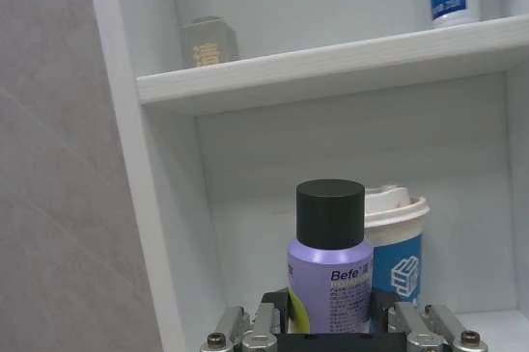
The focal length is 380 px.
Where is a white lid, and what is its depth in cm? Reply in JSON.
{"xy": [389, 203], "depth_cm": 24.6}
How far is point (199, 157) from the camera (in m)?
0.340
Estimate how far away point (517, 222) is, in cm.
31.1
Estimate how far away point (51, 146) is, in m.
0.369
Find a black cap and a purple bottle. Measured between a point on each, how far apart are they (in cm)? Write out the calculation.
Black cap: at (329, 203), depth ≈ 17.8 cm
Purple bottle: at (329, 254), depth ≈ 18.3 cm
Gap across the image ≈ 2.4 cm
Depth gap = 18.3 − 17.8 = 0.5 cm
Straight-line distance = √(gap across the image² + depth gap²) = √(2.4² + 0.5²) = 2.5 cm
